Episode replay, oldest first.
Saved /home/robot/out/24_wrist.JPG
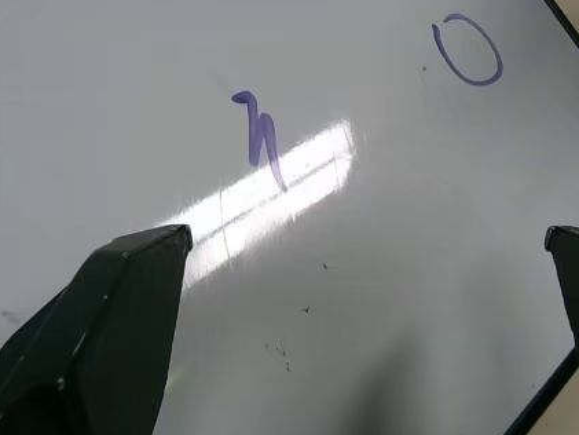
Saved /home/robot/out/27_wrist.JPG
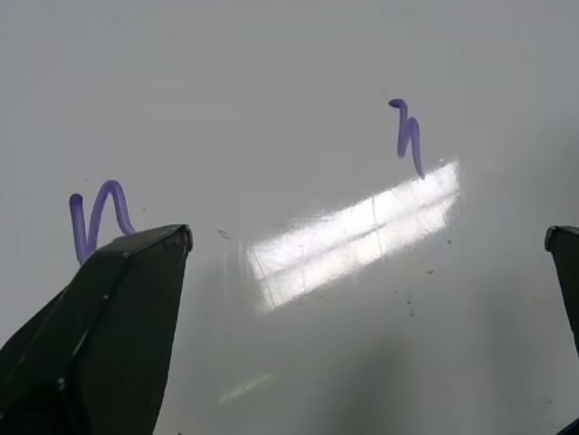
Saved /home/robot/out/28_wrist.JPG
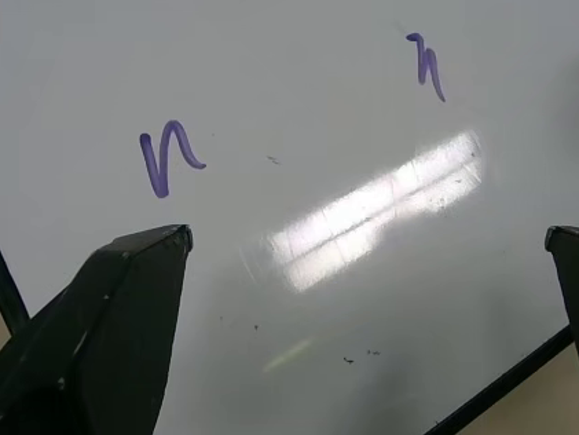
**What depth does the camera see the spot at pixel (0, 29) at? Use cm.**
about 16.3 centimetres

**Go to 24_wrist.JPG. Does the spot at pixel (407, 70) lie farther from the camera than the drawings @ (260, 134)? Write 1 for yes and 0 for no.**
1

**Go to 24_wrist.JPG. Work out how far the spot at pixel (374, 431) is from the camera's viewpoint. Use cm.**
about 12.2 centimetres

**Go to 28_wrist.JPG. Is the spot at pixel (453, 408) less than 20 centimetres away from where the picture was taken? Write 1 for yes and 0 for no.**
1

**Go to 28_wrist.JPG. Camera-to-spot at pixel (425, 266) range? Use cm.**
about 15.8 centimetres

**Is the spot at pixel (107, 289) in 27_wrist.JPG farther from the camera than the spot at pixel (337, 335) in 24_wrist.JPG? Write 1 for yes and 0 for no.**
0

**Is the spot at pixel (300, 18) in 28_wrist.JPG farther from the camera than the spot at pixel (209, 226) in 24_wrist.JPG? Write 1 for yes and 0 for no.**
1

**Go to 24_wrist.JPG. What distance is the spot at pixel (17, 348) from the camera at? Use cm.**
about 6.7 centimetres

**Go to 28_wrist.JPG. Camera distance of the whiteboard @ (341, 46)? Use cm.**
about 18.0 centimetres

